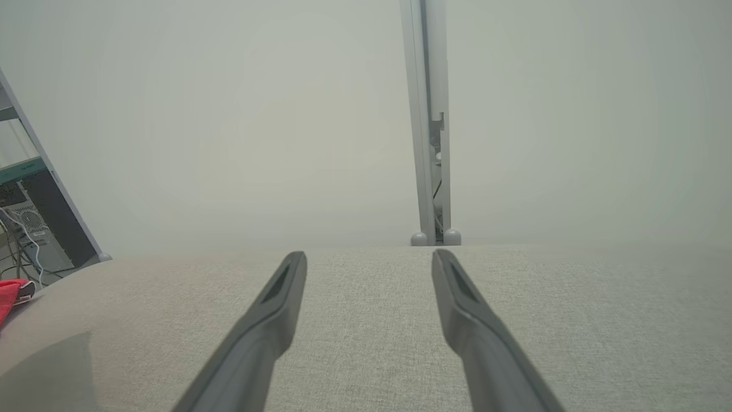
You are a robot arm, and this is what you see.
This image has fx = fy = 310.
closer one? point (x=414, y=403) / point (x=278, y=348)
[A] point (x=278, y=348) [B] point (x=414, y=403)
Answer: [A] point (x=278, y=348)
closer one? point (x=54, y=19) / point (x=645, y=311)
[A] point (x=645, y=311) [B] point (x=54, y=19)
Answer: [A] point (x=645, y=311)
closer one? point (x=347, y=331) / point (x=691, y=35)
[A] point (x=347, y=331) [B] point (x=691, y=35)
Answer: [A] point (x=347, y=331)
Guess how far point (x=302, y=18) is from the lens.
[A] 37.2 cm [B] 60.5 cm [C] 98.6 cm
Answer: [B] 60.5 cm
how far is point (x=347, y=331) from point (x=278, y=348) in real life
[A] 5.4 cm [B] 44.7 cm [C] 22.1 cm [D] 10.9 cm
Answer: [C] 22.1 cm
